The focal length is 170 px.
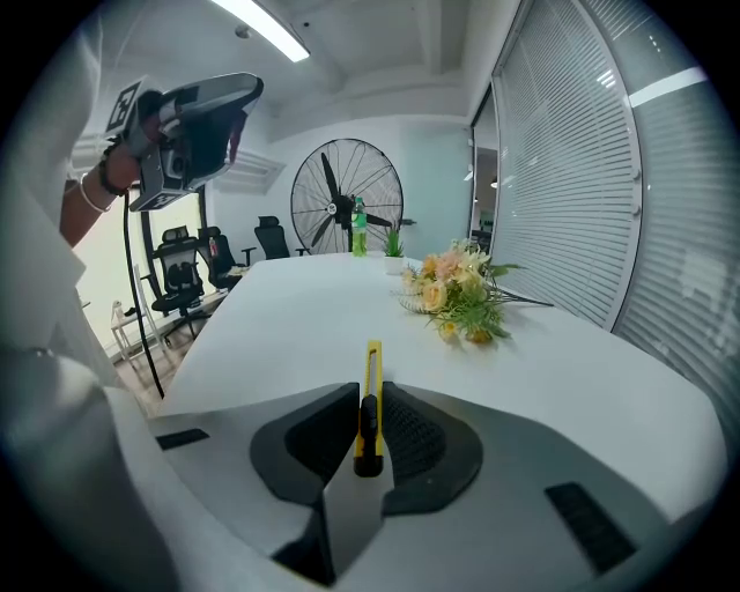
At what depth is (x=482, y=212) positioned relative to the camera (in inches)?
85.02

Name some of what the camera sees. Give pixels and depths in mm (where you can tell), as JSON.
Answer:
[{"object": "white table", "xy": [312, 312], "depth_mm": 254}, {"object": "floor fan", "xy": [343, 206], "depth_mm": 961}, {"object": "yellow utility knife", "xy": [370, 399]}]

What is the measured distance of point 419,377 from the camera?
142 millimetres

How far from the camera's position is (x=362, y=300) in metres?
0.299

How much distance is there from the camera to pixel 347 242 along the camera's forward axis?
1124mm

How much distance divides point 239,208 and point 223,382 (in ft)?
10.581

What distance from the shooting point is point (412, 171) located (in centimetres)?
192.1

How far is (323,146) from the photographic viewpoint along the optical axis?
80.4 centimetres

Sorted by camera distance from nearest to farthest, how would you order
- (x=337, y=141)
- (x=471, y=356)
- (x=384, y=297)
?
(x=471, y=356) < (x=384, y=297) < (x=337, y=141)

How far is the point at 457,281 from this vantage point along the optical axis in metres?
0.232

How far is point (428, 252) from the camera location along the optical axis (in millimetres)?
2259

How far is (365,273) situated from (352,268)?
75 mm

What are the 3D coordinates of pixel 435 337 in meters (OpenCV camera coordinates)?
(0.075, 0.048, 0.197)

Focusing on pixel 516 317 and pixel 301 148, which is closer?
pixel 516 317

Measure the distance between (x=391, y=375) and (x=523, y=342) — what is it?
0.572 ft

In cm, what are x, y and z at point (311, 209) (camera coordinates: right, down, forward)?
(-39.3, -56.2, 103.3)

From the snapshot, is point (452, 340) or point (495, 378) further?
point (452, 340)

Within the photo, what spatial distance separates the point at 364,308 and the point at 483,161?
296.7cm
